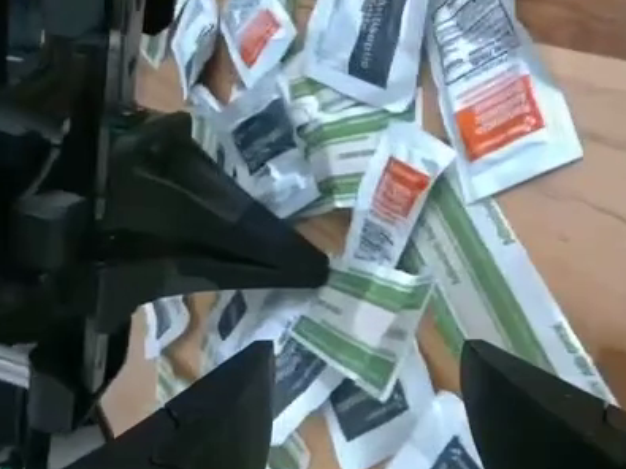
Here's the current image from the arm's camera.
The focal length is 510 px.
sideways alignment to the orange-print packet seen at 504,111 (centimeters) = right by 3.6
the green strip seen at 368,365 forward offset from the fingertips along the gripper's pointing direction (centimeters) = 4.7
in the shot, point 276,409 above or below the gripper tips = below
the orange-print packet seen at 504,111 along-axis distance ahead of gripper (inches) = 1.7
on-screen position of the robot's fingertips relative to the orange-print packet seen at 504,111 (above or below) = below
